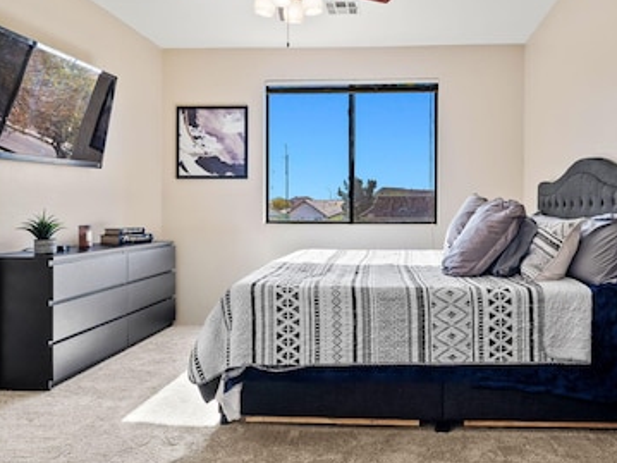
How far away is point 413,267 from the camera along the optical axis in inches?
123

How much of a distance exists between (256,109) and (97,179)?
5.41ft

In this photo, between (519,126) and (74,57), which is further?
(519,126)

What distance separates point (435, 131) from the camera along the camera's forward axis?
16.2 ft

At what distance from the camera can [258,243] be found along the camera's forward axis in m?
5.28

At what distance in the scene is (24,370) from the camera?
3.23 m

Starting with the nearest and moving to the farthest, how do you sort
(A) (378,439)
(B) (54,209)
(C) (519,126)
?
(A) (378,439) < (B) (54,209) < (C) (519,126)

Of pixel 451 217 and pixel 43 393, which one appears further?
pixel 451 217

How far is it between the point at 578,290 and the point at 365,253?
6.22ft

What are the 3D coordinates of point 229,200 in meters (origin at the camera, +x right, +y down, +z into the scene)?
(-0.77, -0.32, 5.30)

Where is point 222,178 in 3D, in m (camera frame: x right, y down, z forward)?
(-0.84, -0.55, 5.31)

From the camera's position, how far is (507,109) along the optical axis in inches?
188

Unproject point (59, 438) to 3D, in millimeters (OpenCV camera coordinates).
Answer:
(-1116, 934, 2553)

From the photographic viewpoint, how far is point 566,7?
137 inches

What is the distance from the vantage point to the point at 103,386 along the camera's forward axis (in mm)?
3291

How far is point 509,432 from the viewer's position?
235cm

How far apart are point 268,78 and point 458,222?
8.72 feet

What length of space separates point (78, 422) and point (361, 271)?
161 cm

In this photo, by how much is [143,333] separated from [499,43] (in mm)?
4148

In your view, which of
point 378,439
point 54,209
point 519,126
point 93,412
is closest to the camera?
point 378,439

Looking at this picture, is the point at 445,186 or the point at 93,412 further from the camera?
the point at 445,186

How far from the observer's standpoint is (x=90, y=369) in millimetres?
3624

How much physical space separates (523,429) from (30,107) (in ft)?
11.5
